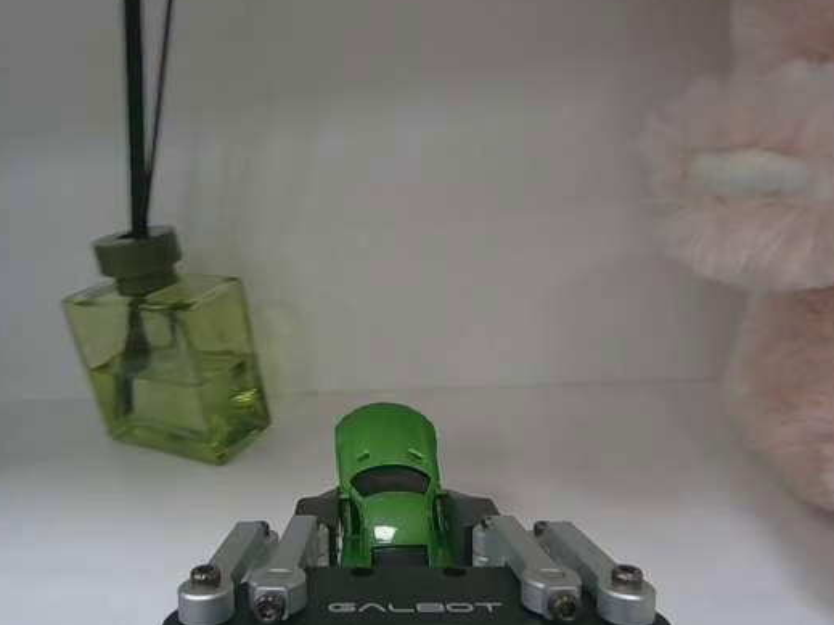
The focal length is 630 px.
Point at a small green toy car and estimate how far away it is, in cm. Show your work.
Pixel: (392, 495)
Endpoints: (339, 488), (439, 483)
Size in pixels = √((439 − 339)² + (488 − 483)²) = 100 px
Actual size ≈ 3.4 cm
Depth = focal length × actual size / size in pixels = 630 × 3.4 / 100 = 21.4 cm
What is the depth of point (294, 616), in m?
0.124
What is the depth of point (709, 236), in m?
0.167
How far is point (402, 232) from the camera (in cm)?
33.5
